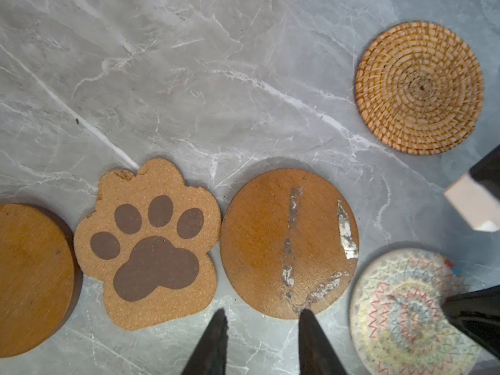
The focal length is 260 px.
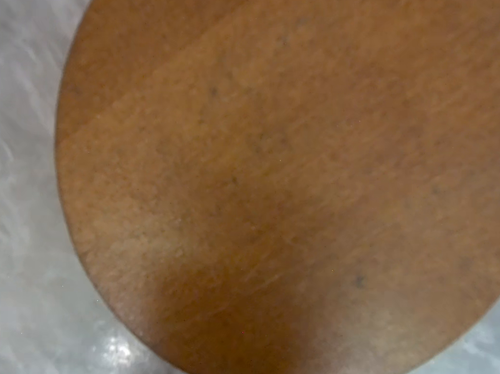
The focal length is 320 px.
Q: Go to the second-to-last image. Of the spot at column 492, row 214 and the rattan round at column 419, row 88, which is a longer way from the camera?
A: rattan round at column 419, row 88
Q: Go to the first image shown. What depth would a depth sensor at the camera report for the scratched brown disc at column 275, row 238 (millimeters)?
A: 207
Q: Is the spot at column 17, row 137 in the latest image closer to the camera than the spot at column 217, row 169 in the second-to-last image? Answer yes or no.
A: yes
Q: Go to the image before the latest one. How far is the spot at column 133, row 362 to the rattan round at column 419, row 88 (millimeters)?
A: 317
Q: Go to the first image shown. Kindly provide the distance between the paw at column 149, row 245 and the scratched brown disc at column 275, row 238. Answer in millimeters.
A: 100
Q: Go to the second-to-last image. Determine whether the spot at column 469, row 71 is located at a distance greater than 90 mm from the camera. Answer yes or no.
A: yes
